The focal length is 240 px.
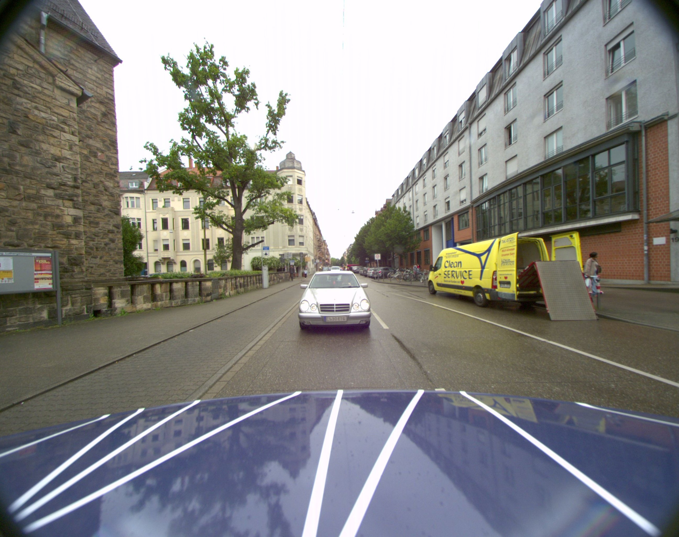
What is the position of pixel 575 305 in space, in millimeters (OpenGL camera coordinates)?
(6393, -920, -6485)

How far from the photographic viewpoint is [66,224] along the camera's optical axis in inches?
266

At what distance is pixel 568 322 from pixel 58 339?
12.8m

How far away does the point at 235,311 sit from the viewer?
363 inches

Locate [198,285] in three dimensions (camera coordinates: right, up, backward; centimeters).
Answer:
(-619, -63, -1036)

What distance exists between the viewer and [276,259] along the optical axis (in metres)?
40.9

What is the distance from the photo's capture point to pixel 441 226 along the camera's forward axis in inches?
1380

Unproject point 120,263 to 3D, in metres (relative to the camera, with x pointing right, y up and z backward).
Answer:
(-9.59, 0.31, -10.36)

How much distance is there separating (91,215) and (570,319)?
16897 mm

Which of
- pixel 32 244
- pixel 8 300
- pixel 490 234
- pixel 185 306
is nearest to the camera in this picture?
pixel 8 300

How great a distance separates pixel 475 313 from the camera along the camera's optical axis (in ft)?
30.0

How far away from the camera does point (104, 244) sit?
32.6 ft

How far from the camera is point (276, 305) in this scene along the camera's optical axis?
10464mm

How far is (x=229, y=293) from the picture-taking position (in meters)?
12.8

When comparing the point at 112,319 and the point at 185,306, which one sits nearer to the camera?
the point at 112,319

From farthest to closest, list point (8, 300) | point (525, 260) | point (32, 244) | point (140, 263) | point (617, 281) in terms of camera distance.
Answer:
point (140, 263) > point (617, 281) > point (525, 260) > point (32, 244) > point (8, 300)

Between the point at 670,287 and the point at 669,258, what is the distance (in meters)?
1.22

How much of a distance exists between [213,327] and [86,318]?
3.80 meters

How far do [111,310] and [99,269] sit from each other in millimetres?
3666

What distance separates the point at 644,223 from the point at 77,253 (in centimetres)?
2185

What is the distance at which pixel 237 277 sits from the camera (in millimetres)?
14848

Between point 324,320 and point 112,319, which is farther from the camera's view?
point 112,319
